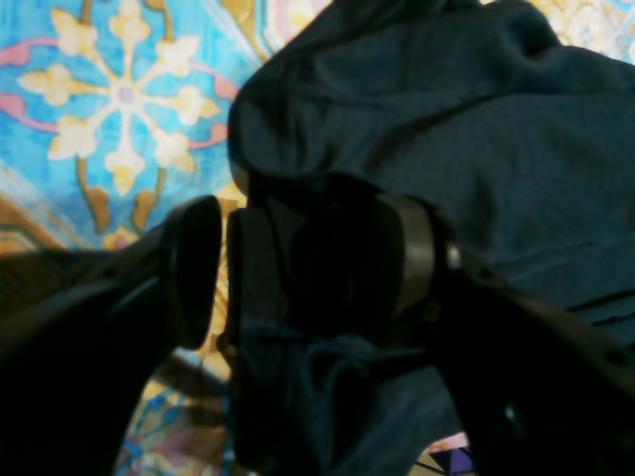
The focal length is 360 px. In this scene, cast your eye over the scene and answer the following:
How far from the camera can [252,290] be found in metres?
0.13

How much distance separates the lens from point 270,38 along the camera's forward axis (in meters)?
0.14

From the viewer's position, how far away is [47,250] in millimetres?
117

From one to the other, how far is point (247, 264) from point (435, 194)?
86 millimetres

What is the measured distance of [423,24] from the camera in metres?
0.14

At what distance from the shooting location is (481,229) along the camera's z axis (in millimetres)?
165

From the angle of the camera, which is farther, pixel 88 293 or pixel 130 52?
pixel 130 52

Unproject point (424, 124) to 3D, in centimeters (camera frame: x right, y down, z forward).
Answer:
(4.4, -4.7, 15.2)

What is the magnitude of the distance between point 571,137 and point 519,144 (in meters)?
0.03

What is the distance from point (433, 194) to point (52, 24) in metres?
0.15

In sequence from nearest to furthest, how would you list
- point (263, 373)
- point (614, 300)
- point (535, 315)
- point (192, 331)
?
point (535, 315)
point (192, 331)
point (263, 373)
point (614, 300)

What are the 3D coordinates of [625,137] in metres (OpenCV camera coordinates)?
(0.161, -0.053, 0.192)

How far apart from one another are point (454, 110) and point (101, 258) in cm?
15.2

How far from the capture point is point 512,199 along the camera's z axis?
0.17 metres

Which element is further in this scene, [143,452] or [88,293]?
[143,452]

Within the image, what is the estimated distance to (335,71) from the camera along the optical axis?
13.1cm

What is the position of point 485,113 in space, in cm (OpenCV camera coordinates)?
(7.4, -5.5, 16.2)

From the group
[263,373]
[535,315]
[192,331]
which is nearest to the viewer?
[535,315]

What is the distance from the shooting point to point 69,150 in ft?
0.39

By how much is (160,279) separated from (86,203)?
64 millimetres

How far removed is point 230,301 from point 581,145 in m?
0.18

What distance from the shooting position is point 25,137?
113 mm

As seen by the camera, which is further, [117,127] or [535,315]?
[117,127]
